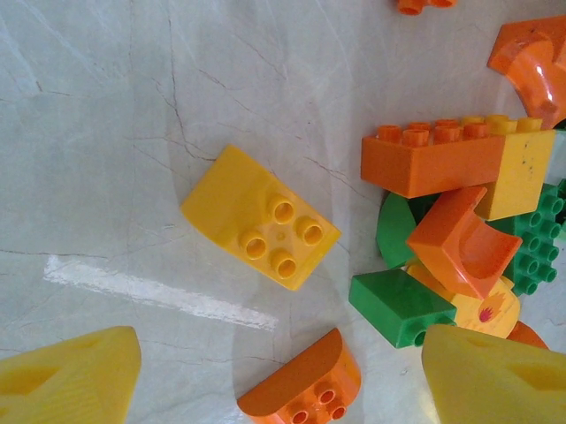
Cropping in from just one edge, from which edge, top or bottom, would the yellow four-stud brick @ (261, 215) survive longer than the green block @ (398, 305)?
(A) bottom
(B) top
(A) bottom
If the arm carries something sideways from the yellow four-stud brick @ (261, 215) to the yellow block @ (523, 172), which direction does it move across the picture, right or left?
(A) right
(B) left
(A) right
Suppose the yellow block @ (523, 172) and the green block @ (398, 305) swapped spots. In the image, which side of the green block @ (398, 305) would the yellow block @ (523, 172) then be on: right or left?
(A) left
(B) right
(A) left
In a 180-degree rotated copy of this photo, is the gripper to the right of the long orange brick @ (432, 163)?
(A) no
(B) yes
(B) yes
If you covered the right half of this photo with your hand, would most of the long orange brick @ (432, 163) still be visible?
(A) yes
(B) no
(B) no
If the green block @ (398, 305) were shoved to the right across the picture, would it head toward the middle or the edge?
(A) the edge
(B) the middle
(A) the edge
